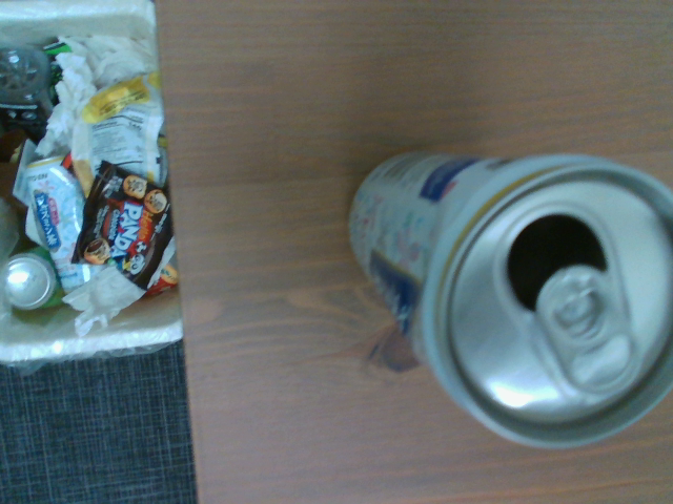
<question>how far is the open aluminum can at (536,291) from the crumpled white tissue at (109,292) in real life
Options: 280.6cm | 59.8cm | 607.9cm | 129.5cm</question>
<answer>59.8cm</answer>
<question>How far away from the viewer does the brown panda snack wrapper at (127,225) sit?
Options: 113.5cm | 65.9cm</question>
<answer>65.9cm</answer>
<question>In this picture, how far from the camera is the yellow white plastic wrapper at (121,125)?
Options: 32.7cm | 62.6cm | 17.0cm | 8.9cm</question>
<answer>62.6cm</answer>
